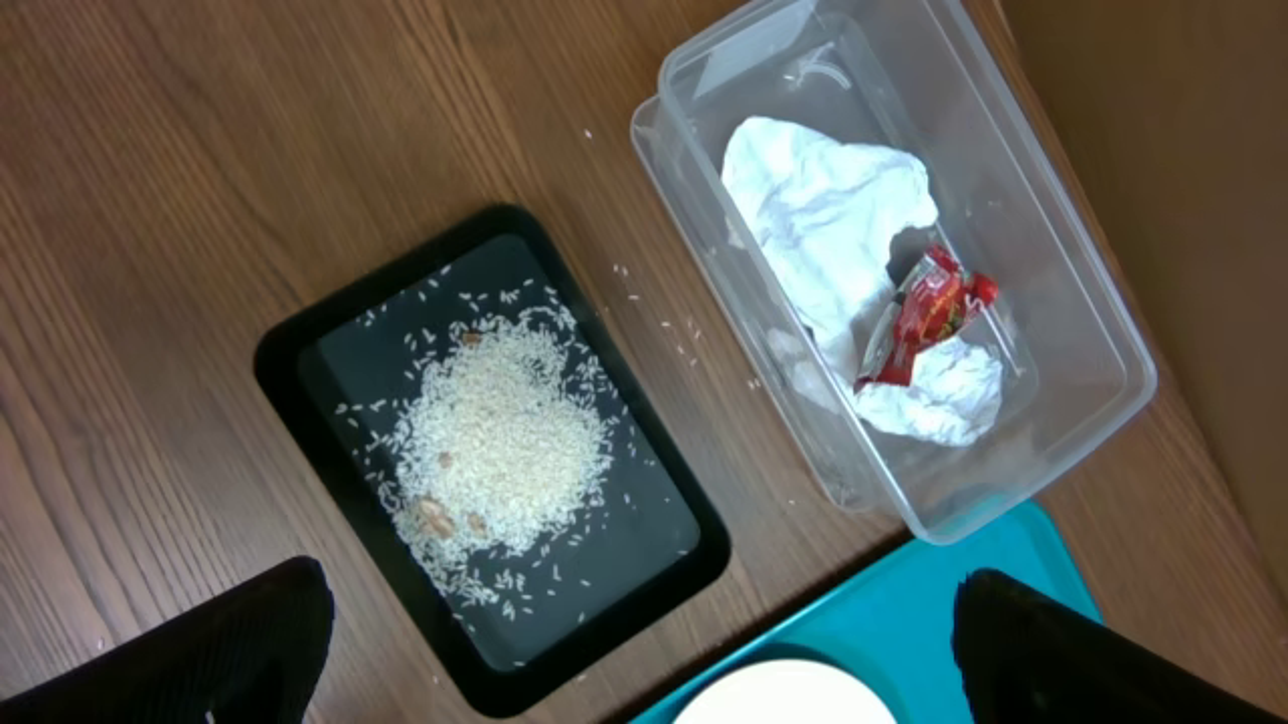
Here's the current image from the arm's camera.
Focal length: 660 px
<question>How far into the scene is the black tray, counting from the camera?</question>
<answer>Looking through the camera, the black tray is about 16.1 inches away.</answer>
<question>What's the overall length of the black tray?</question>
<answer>End to end, the black tray spans about 11.4 inches.</answer>
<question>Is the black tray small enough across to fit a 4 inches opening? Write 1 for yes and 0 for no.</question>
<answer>0</answer>
